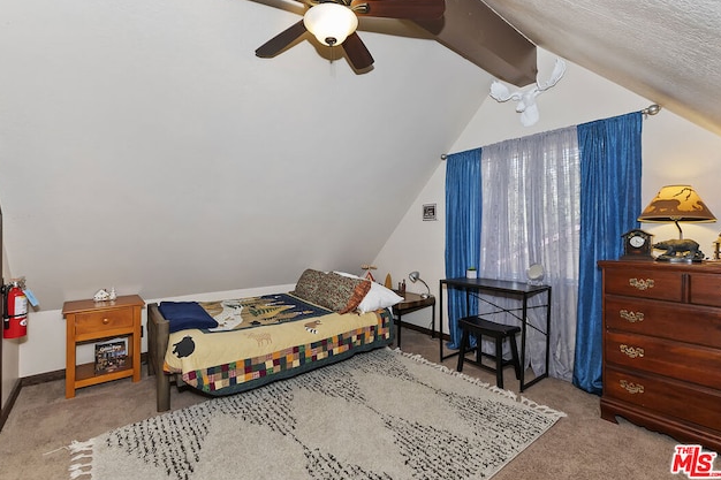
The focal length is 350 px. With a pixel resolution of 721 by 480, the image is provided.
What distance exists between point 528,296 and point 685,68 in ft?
5.90

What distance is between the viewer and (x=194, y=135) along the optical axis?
8.06ft

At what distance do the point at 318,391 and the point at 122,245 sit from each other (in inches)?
81.8

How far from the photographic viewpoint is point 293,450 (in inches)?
82.4

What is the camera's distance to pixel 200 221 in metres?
3.10

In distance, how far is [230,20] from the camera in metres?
2.03

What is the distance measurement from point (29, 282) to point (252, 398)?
83.2 inches

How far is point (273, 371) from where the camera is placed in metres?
2.79

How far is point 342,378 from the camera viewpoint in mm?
3081

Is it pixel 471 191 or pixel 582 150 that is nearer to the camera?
pixel 582 150

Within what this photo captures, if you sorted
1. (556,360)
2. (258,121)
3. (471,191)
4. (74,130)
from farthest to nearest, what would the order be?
(471,191) → (556,360) → (258,121) → (74,130)

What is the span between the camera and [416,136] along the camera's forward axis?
350cm

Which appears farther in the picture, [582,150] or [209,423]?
[582,150]

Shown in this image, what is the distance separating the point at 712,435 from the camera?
2.00 metres

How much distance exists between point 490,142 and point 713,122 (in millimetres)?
1698

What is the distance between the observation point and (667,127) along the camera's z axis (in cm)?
254

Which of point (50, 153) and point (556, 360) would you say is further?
point (556, 360)

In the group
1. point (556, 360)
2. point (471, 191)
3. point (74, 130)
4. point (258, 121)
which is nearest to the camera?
point (74, 130)

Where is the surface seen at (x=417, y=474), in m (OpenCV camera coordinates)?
(0.31, 1.28, 1.89)

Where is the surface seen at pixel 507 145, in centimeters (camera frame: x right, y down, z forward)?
(144, -93, 342)

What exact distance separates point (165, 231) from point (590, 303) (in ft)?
11.9

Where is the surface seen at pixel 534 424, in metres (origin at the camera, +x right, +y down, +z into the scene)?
(1.19, 1.26, 2.38)

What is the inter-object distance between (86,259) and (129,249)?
32 centimetres
